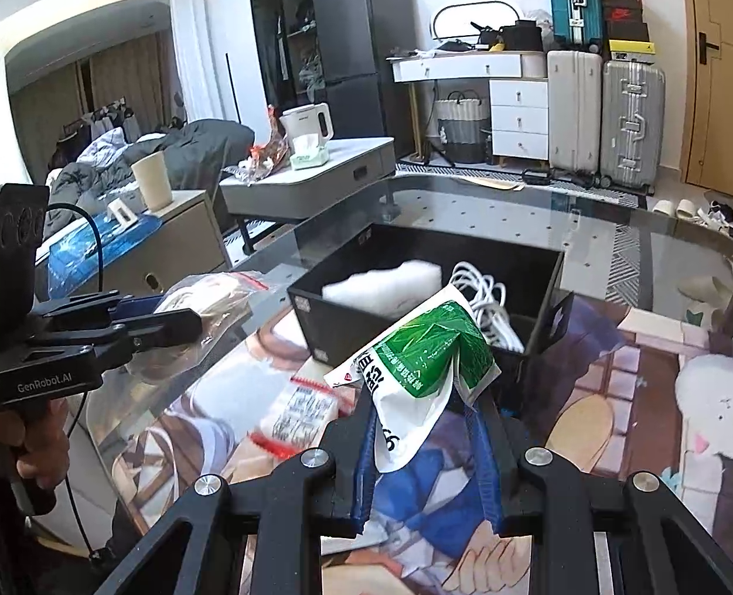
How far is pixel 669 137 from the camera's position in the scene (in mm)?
1483

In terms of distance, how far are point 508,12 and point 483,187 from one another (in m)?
1.995

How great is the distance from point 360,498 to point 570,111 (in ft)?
6.725

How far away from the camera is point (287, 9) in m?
2.158

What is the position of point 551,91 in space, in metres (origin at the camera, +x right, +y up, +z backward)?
(0.935, 1.118, -1.497)

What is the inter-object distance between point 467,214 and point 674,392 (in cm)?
39.1

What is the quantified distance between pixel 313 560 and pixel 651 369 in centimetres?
28.3

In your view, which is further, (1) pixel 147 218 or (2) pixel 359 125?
(2) pixel 359 125

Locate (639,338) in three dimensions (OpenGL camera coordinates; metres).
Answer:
(0.231, -0.036, -0.241)

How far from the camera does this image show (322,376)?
0.938 ft

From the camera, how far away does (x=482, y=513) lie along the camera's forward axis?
0.170 metres

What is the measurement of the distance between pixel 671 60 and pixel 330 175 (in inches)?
83.93

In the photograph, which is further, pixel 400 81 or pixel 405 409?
pixel 400 81

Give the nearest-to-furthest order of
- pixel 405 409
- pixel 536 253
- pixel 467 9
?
pixel 405 409 → pixel 536 253 → pixel 467 9

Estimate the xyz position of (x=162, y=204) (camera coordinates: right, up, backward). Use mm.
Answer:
(-504, 222, -751)

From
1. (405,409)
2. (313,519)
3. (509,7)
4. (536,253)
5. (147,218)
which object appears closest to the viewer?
(313,519)

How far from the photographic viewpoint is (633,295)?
12.01 inches

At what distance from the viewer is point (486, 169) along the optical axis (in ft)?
6.520

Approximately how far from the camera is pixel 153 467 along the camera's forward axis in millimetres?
231

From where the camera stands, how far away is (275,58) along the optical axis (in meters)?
2.476

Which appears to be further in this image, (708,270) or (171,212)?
(171,212)

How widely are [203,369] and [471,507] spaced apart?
0.268 m

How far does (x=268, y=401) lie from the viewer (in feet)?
0.898
